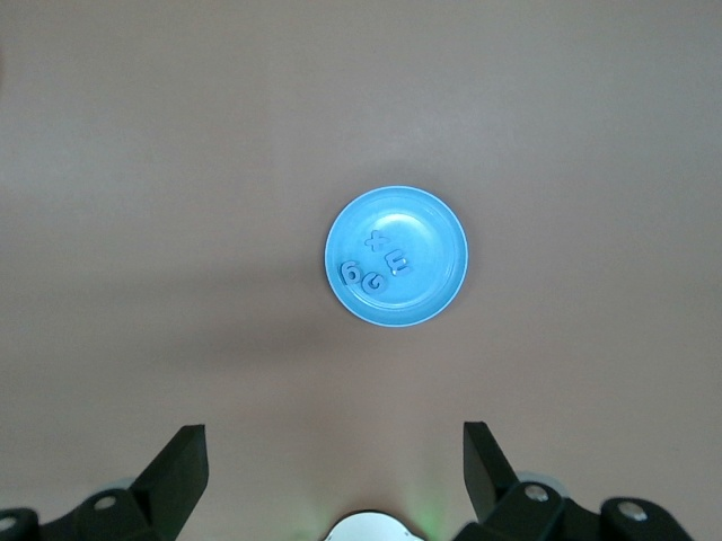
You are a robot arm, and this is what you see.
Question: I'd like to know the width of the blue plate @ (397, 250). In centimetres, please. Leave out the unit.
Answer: 19.7

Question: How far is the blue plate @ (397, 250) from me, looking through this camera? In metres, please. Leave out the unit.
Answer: 0.619

